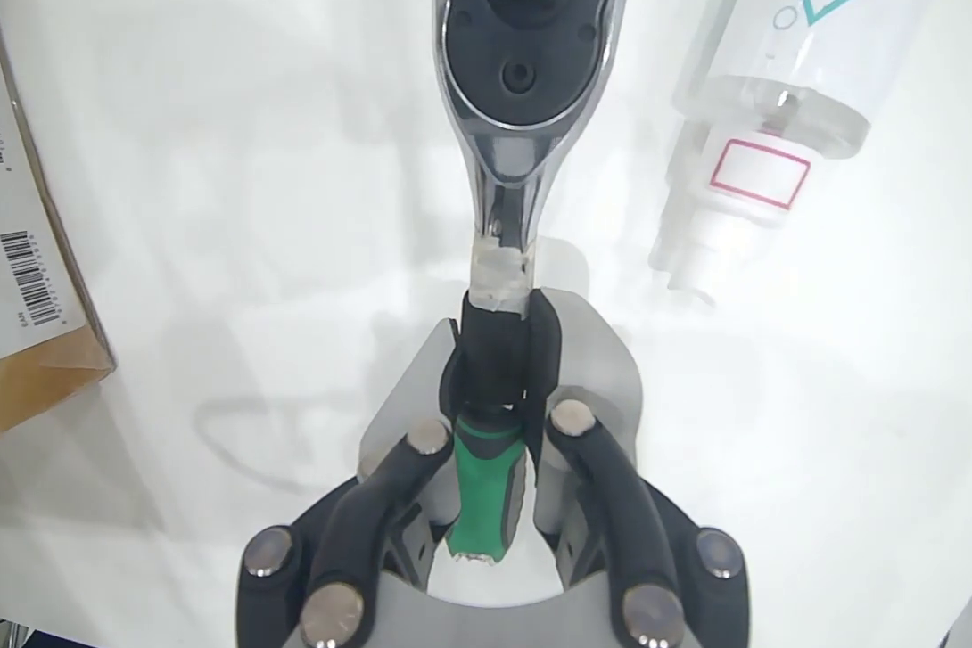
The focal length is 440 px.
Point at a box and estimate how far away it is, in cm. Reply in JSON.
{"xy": [28, 337], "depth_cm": 15.9}
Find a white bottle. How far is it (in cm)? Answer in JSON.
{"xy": [797, 78], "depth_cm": 8.9}
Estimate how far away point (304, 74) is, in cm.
13.3
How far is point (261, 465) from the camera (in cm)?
18.7
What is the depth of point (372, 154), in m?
0.140
